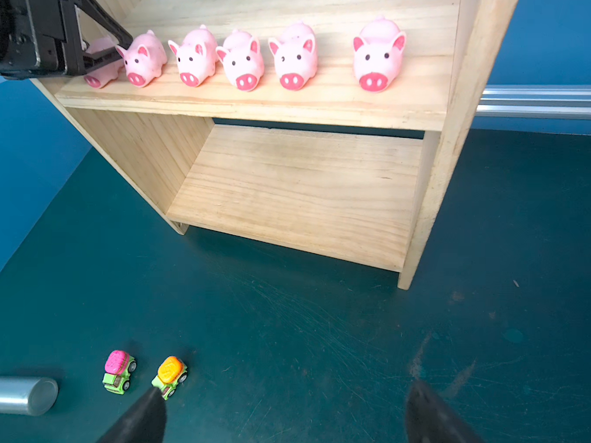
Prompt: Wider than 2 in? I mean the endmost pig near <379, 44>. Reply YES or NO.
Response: NO

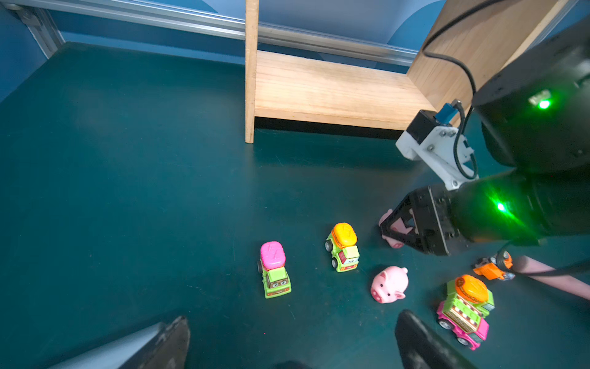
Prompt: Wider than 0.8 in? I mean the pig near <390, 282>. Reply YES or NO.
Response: YES

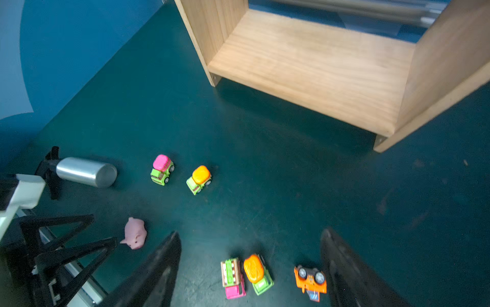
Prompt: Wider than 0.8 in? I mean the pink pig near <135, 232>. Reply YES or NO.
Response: YES

